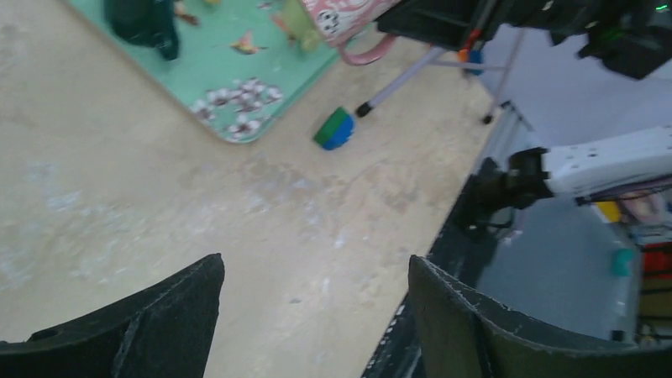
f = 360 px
If the jaws kept going straight ahead, would they pass within 1 cm of the pink mug? Answer yes or no.
=> No.
Still short of the pink mug after the jaws advance 30 cm straight ahead? Answer yes or no.
=> No.
